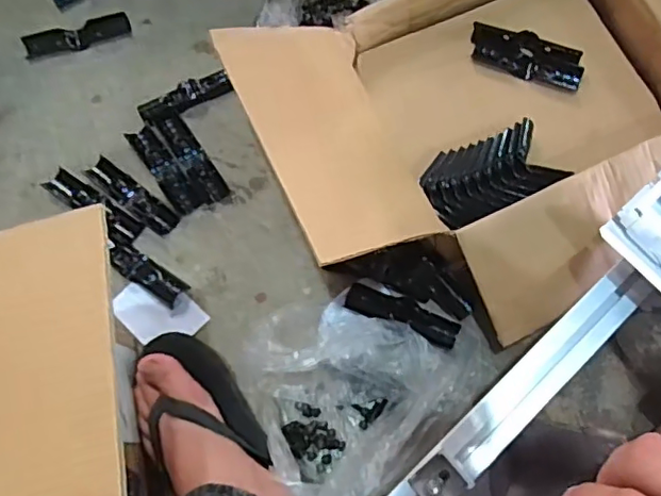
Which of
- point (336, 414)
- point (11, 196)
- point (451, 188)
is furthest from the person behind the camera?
point (11, 196)

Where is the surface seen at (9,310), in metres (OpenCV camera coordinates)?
(-0.199, 0.039, 0.435)

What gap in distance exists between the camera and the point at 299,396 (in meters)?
0.666

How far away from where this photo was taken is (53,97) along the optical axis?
33.05 inches

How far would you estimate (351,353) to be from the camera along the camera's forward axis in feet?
2.066

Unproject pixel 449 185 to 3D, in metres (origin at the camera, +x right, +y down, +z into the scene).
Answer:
(0.125, -0.064, 0.600)

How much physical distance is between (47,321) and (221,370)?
0.260m

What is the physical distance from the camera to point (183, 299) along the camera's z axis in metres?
0.728

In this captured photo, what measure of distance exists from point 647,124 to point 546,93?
11.9 cm

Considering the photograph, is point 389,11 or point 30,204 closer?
point 389,11

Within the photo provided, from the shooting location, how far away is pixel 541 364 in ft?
1.657

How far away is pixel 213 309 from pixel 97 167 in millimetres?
236

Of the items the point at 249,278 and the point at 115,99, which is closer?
the point at 249,278

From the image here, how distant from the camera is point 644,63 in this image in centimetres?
65.2

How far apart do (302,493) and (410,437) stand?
0.109 metres

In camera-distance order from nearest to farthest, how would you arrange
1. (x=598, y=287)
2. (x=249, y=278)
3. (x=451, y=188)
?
1. (x=598, y=287)
2. (x=451, y=188)
3. (x=249, y=278)

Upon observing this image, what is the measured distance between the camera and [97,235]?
0.444 m

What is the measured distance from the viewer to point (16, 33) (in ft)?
2.843

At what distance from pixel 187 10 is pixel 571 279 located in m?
0.615

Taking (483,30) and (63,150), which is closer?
(483,30)

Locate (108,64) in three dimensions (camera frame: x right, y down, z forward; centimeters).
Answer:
(-27.8, -24.0, 84.3)

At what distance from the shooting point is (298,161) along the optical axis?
1.838 feet

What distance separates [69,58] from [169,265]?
33.0 centimetres
